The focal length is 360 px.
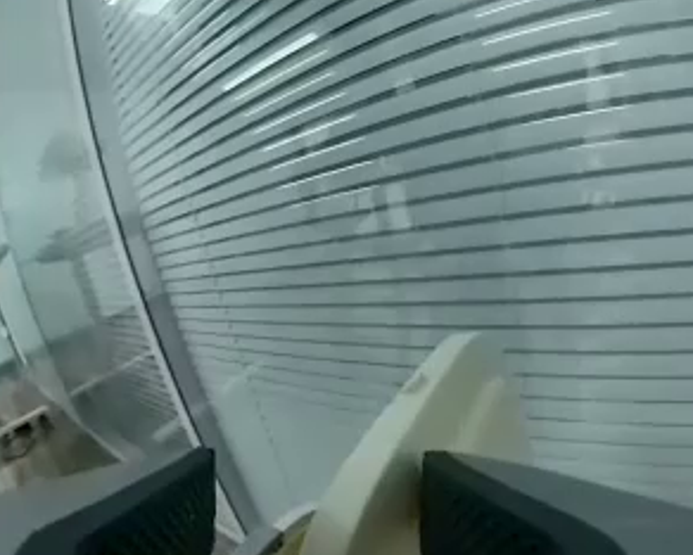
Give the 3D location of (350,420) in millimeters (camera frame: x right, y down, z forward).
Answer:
(5, 174, 418)

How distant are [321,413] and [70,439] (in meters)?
1.419

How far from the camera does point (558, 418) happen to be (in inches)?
10.92

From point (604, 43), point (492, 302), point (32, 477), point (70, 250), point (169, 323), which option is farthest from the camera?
point (32, 477)

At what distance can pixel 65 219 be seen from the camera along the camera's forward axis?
2.126 feet

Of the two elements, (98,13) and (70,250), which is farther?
(70,250)

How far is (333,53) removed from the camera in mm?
271

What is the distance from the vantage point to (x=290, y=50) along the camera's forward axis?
28.8 centimetres

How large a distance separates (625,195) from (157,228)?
1.839 feet

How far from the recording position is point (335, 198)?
1.057 feet

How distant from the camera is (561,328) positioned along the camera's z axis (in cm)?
25.6

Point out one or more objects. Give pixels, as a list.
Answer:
- lid (388, 537)

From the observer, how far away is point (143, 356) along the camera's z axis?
631 millimetres

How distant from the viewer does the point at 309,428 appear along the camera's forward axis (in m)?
0.468

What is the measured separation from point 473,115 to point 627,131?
10.6cm

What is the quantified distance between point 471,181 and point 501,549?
240 mm

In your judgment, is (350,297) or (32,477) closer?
(350,297)

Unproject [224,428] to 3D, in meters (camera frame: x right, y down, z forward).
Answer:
(-0.223, 0.279, 0.613)
